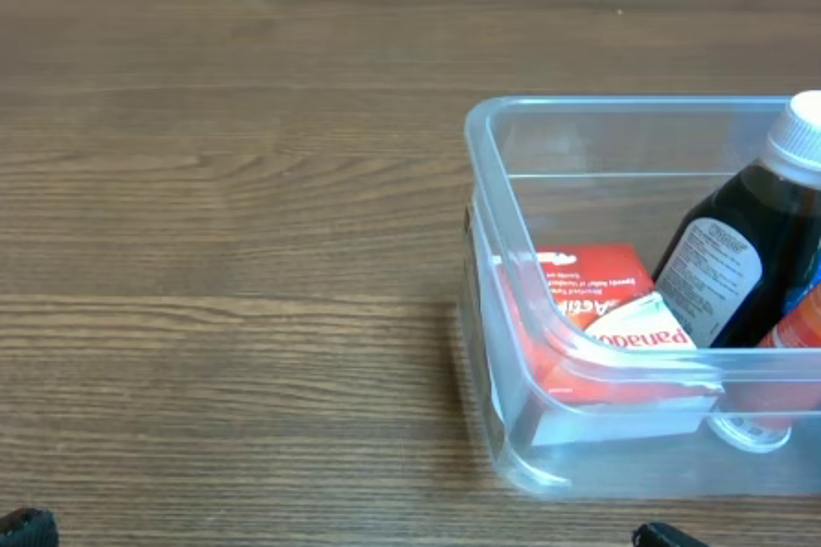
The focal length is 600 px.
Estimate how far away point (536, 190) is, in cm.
26.0
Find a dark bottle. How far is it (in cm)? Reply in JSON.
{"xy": [746, 245], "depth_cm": 22.7}
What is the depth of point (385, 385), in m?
0.26
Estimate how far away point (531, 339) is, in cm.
16.7
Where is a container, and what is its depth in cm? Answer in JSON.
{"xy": [599, 166], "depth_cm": 25.5}
